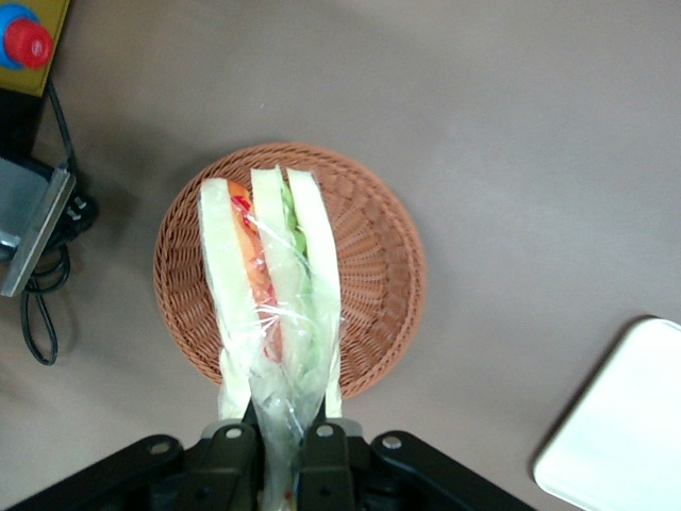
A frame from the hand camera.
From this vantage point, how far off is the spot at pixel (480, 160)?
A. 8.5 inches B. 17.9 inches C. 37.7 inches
B
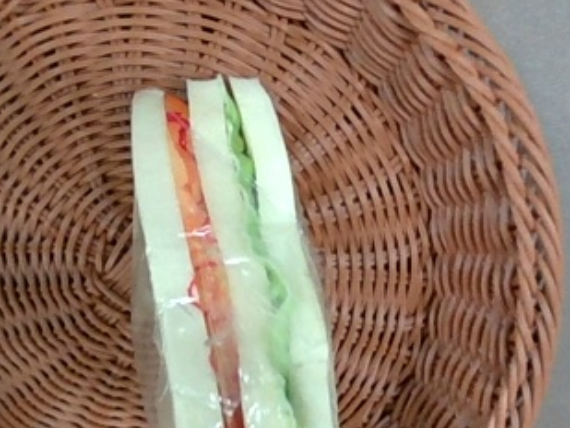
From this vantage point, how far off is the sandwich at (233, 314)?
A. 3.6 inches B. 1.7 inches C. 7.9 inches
C
